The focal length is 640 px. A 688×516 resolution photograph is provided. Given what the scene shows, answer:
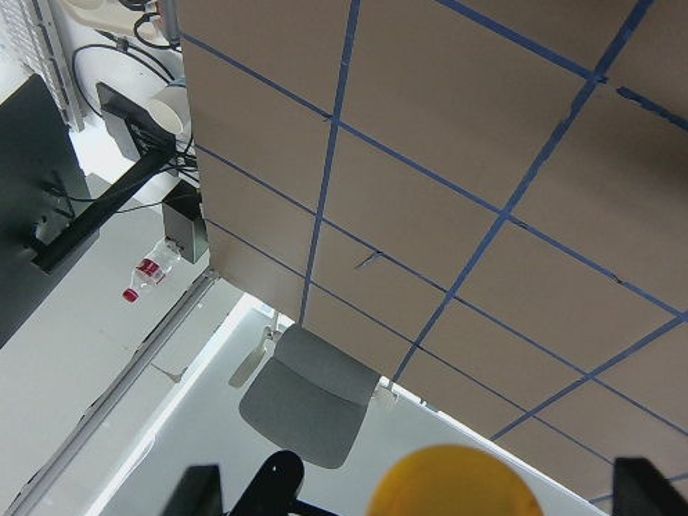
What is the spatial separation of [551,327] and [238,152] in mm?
525

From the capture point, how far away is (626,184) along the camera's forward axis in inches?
25.06

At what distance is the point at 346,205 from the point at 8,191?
1.817ft

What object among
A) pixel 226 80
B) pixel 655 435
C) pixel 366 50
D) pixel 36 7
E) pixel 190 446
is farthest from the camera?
pixel 190 446

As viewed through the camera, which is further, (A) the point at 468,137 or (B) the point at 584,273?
(B) the point at 584,273

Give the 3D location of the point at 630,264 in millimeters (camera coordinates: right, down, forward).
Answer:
(327, 8, 724)

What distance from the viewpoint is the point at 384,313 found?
1156mm

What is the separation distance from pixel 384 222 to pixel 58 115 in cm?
57.6

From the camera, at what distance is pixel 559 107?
1.987ft

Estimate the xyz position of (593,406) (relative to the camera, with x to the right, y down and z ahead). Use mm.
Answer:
(398, 237, 1020)

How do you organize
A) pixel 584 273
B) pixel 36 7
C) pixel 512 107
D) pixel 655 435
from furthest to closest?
pixel 36 7, pixel 655 435, pixel 584 273, pixel 512 107

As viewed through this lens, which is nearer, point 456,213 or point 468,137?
point 468,137

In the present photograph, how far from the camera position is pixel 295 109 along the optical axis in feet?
2.69

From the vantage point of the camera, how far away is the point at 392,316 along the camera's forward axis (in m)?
1.15

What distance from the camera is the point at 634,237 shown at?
687mm

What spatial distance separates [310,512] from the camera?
0.33 metres

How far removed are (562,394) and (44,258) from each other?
0.92 metres

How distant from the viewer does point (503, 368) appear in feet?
3.57

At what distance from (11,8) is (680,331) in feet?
3.79

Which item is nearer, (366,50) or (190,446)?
(366,50)

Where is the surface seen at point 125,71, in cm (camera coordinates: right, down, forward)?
(-37.7, -32.2, 111.4)

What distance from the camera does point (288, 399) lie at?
211.7cm

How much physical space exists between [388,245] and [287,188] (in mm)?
178
